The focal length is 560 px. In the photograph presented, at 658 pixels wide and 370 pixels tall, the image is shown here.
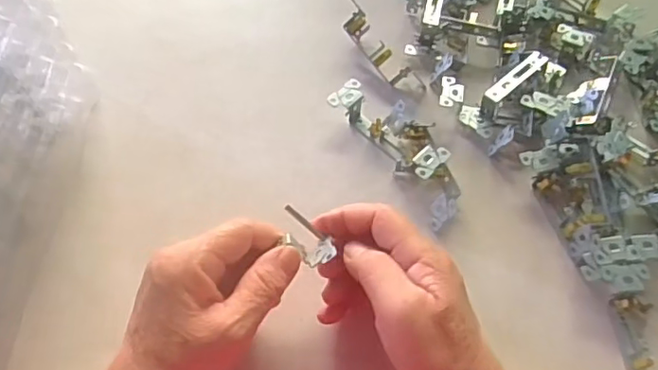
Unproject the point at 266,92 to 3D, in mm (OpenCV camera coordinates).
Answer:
(-54, -81, 490)

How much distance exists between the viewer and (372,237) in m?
0.354

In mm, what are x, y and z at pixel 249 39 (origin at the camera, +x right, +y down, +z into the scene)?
(-73, -135, 518)

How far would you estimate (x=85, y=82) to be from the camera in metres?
0.482

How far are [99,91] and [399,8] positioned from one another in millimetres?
283

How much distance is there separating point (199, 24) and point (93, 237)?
225mm

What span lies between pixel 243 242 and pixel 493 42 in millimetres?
321

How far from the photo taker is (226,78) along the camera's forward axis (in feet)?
1.628

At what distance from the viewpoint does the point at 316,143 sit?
1.519 ft

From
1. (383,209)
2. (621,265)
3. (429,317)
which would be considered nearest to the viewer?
(429,317)

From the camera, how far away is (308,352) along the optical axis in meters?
0.373

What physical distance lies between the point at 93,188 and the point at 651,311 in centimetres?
41.9

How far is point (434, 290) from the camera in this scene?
316mm

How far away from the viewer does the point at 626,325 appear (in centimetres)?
39.3

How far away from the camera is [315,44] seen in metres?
0.514

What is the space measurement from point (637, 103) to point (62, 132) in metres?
0.485

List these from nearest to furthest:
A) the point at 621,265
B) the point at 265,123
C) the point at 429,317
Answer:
1. the point at 429,317
2. the point at 621,265
3. the point at 265,123

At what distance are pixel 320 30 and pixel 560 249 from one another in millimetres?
281

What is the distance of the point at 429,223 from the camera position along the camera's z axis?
0.427 m

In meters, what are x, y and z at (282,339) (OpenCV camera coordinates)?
(-0.031, 0.102, 0.374)

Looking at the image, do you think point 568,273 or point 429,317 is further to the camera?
point 568,273

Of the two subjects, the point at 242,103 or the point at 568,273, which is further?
the point at 242,103

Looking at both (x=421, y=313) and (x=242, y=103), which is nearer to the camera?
(x=421, y=313)
